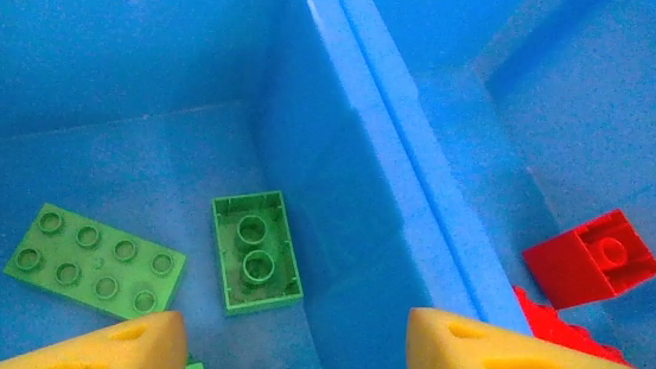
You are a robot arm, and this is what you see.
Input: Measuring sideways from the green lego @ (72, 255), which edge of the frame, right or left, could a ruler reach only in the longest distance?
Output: right
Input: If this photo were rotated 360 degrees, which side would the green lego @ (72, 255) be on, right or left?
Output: left
